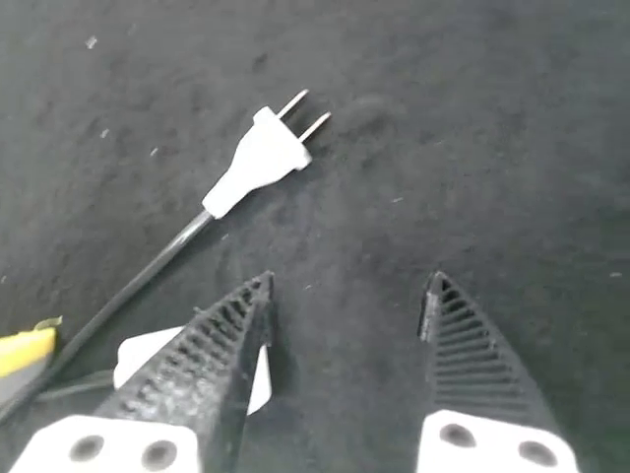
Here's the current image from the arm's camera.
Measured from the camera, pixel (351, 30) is 0.165 m away.
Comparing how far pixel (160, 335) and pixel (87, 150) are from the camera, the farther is pixel (87, 150).
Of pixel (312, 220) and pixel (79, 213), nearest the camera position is pixel (312, 220).
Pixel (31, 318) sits 0.186 m from the camera.
